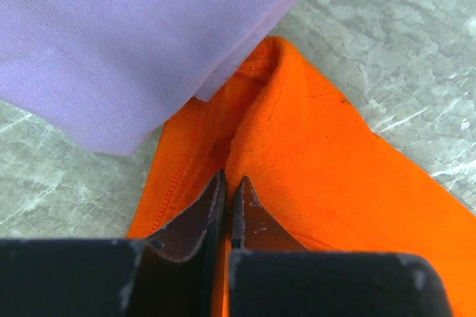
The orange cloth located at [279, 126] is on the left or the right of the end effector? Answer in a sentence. To center on the orange cloth, the arm must translate right.
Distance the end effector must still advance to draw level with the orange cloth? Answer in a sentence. Depth-wise, along the approach, the orange cloth lies in front of the fingers by 2.9 cm.
